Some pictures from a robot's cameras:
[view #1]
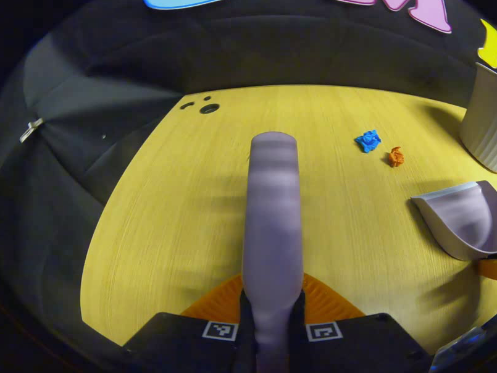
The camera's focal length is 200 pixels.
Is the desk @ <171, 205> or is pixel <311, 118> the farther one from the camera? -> pixel <311, 118>
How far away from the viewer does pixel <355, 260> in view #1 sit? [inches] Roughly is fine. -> 8 inches
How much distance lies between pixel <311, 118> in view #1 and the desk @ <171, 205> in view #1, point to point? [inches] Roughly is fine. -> 13 inches
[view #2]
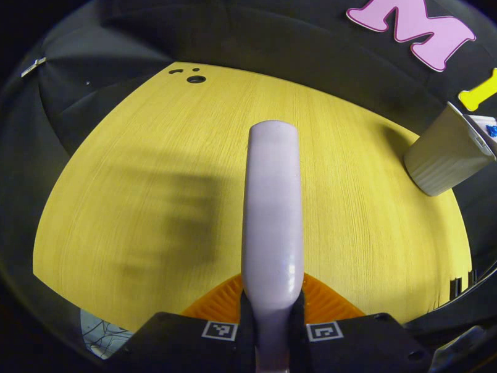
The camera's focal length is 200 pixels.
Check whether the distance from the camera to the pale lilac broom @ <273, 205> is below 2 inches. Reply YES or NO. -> NO
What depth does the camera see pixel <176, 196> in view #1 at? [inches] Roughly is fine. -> 12 inches
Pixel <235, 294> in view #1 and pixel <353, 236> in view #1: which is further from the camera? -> pixel <353, 236> in view #1
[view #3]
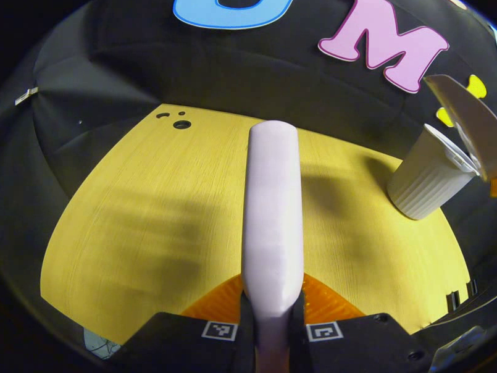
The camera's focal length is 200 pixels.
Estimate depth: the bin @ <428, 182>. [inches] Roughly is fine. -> 13 inches
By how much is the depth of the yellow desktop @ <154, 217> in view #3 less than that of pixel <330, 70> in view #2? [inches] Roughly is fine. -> 6 inches
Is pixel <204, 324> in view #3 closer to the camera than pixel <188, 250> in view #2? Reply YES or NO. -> YES
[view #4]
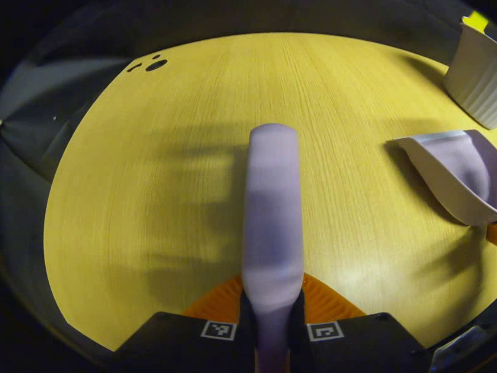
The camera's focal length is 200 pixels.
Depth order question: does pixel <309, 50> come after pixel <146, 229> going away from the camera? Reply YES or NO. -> YES
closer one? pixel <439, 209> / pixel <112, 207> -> pixel <439, 209>
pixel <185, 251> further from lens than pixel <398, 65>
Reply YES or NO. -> NO
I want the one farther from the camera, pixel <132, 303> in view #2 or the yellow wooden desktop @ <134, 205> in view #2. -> the yellow wooden desktop @ <134, 205> in view #2
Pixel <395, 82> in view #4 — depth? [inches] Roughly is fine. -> 9 inches
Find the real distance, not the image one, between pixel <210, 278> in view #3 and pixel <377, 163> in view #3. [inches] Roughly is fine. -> 26 inches
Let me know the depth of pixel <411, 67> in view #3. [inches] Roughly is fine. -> 13 inches
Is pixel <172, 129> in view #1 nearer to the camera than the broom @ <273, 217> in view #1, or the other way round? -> the broom @ <273, 217> in view #1
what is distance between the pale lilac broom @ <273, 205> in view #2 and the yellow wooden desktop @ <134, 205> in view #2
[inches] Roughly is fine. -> 9 inches
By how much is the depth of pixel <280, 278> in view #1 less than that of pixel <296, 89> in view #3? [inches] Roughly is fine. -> 17 inches
